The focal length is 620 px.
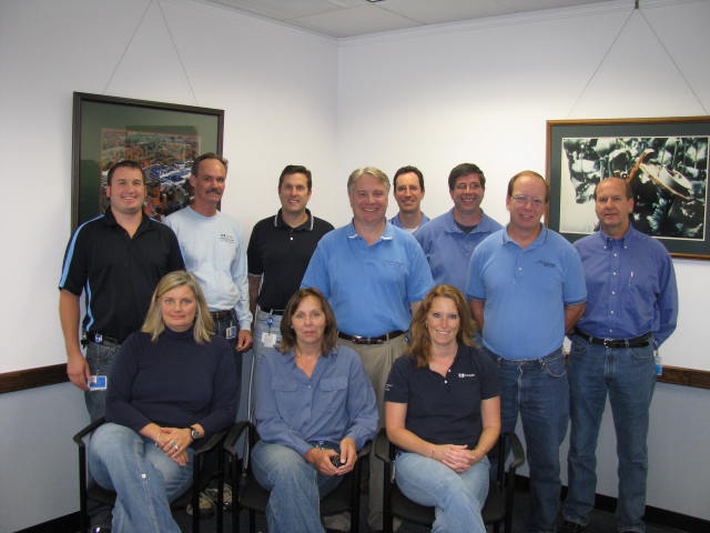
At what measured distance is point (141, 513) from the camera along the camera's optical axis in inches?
90.7

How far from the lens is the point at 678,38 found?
3250 mm

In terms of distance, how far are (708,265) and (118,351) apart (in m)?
2.96

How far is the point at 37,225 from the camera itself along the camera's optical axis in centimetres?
294

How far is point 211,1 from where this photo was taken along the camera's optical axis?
11.9ft

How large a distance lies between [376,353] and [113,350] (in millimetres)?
1174

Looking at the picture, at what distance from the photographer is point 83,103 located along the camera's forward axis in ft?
9.93

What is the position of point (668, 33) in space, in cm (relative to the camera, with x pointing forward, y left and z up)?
(328, -165, 122)

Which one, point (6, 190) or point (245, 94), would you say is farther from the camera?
point (245, 94)

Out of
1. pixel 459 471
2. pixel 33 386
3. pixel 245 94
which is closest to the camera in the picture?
pixel 459 471

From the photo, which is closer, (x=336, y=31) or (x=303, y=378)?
(x=303, y=378)

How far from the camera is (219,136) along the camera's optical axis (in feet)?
12.2

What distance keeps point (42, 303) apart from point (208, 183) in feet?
3.24

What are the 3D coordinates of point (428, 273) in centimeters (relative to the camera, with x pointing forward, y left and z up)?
(294, -35, -3)

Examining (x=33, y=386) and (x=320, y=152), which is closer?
(x=33, y=386)

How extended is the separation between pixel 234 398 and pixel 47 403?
105cm

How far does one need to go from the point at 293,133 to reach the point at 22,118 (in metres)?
1.81

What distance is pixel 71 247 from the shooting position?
109 inches

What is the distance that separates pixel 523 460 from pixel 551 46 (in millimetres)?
2446

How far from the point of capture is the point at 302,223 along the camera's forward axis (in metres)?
3.54

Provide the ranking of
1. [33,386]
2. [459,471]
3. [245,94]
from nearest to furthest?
[459,471] → [33,386] → [245,94]

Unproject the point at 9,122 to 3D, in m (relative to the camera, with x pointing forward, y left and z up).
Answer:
(2.81, 1.56, 0.65)

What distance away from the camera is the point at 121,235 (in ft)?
9.25
